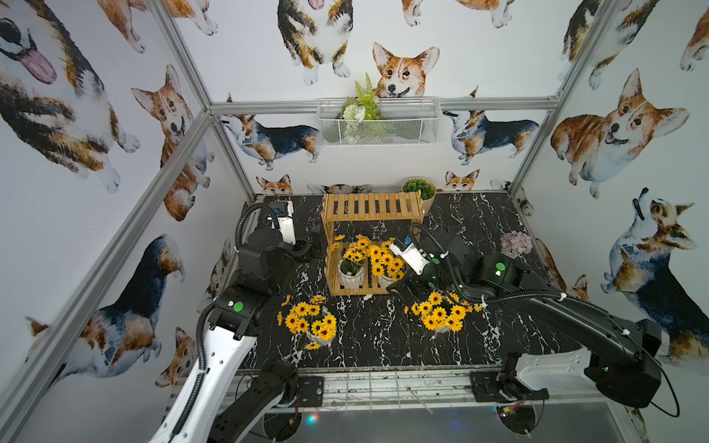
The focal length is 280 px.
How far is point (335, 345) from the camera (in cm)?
83.4
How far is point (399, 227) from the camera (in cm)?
111.8
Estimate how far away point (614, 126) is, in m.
0.775
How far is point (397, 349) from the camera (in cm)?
82.7
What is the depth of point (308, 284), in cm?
96.8
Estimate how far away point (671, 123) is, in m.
0.628
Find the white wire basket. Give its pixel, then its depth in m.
(417, 123), 0.870 m
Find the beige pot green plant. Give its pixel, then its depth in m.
(427, 189), 1.110 m
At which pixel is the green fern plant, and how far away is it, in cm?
(363, 106), 83.3 cm
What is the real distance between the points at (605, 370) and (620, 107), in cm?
68.9
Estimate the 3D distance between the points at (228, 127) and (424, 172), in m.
0.794
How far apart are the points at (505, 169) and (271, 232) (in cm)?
106.0
